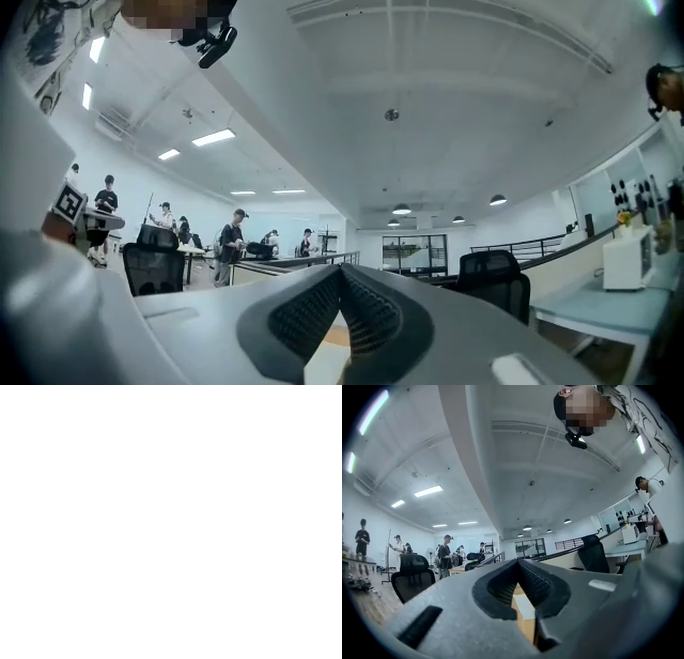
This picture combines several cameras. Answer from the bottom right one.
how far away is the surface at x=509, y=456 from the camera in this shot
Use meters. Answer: 1.99 m
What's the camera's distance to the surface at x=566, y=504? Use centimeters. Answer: 492 cm
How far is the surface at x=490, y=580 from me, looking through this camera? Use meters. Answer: 0.06 m
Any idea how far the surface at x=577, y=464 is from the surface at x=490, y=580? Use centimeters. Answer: 390 cm
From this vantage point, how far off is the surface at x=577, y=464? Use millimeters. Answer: 2270 mm
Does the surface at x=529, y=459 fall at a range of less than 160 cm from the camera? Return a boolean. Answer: false
